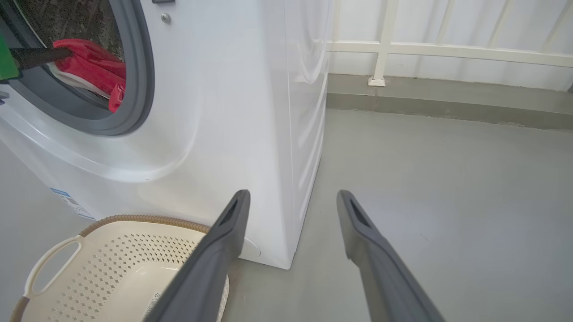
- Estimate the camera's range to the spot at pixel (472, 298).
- That's 14.3 inches.
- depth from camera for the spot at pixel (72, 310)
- The spot at pixel (72, 310) sits about 13.5 inches away.
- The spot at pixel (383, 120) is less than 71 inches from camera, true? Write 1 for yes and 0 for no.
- 1
